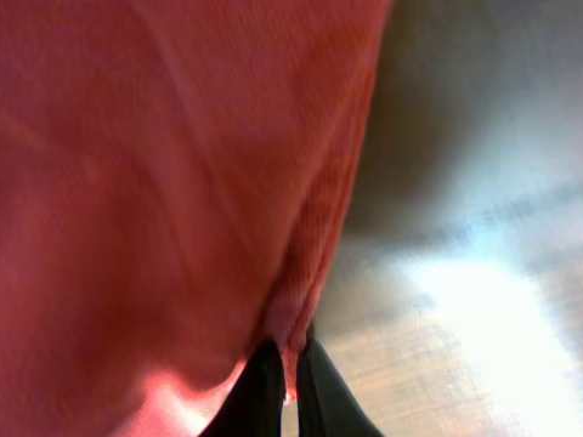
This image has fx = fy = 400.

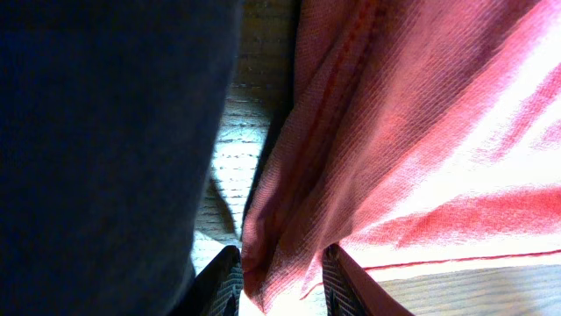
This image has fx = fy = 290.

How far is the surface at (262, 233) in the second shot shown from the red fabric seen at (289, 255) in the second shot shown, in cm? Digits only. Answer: 1.2
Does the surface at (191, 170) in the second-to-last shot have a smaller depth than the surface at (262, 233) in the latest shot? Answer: yes
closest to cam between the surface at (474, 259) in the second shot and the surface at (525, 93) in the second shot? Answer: surface at (525, 93) in the second shot
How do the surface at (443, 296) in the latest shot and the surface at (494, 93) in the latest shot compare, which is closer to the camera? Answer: surface at (494, 93) in the latest shot
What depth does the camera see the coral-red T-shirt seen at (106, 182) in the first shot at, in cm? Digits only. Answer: 7.7
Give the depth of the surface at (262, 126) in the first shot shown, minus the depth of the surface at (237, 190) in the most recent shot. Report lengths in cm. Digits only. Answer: -2.4
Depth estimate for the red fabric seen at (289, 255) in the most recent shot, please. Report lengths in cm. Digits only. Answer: 9.8
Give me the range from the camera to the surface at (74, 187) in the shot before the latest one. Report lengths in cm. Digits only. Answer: 7.8
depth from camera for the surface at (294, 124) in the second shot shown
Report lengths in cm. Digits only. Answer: 8.2
